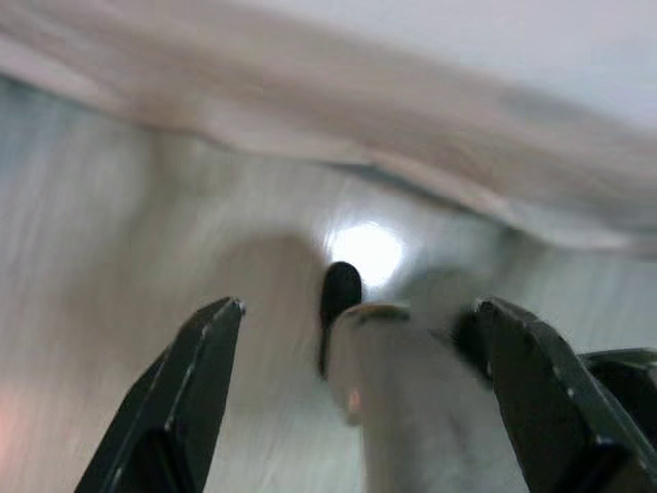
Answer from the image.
Q: Need to know the nearer one: pixel 190,406 or pixel 422,255.
A: pixel 190,406
Q: Need to know the nearer one: pixel 267,317 or pixel 228,323.
A: pixel 228,323
Q: Is pixel 552,294 less than 1000 millimetres out from the lens? Return a boolean.
A: true
Q: What distance separates pixel 67,389 from the camera (millimeters)? Write numbers in words.
A: six hundred twenty-two millimetres
Q: Using depth, how far is pixel 552,294 from pixel 228,323 (millimeters)? Write numbers in words.
A: six hundred eighty-two millimetres
Q: Compute the depth of pixel 204,144 in camera coordinates. Measure in millimeters. Write numbers in words.
A: six hundred three millimetres
Q: Roughly how far is pixel 204,144 from pixel 422,255 in the actual scene (millimeters)? Write numbers in words.
A: three hundred sixty-two millimetres
